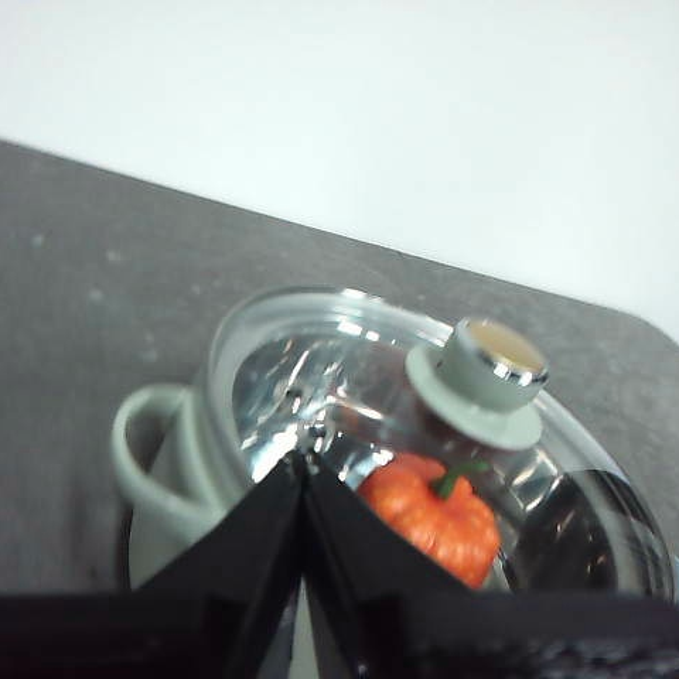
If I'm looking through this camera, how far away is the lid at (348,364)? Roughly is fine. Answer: ~398 mm
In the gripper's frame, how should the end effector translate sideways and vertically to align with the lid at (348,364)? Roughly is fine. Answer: right by 30 mm, down by 81 mm
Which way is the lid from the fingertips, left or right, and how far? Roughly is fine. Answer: right by 30 mm
